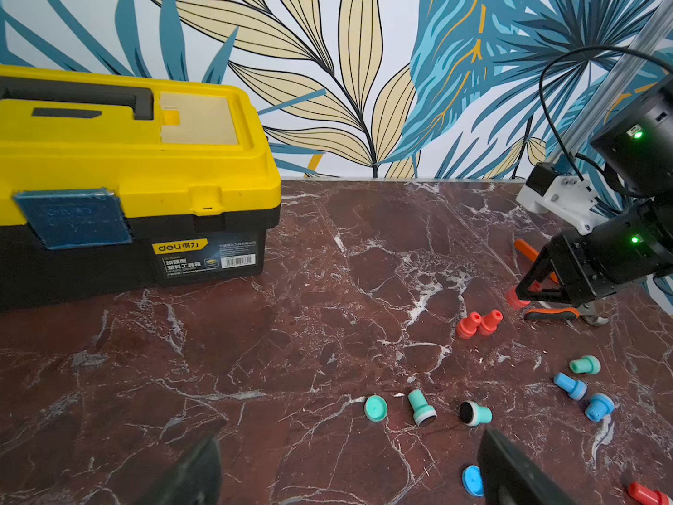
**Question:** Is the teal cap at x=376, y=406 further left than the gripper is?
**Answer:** No

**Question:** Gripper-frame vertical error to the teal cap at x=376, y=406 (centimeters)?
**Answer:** 20.9 cm down

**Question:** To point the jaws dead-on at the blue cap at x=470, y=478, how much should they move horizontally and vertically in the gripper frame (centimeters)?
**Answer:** 13.3 cm right, 25.8 cm down

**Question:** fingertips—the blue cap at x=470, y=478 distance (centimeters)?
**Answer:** 32.3 cm

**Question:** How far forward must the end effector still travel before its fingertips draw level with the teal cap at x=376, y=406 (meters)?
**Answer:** 0.191 m

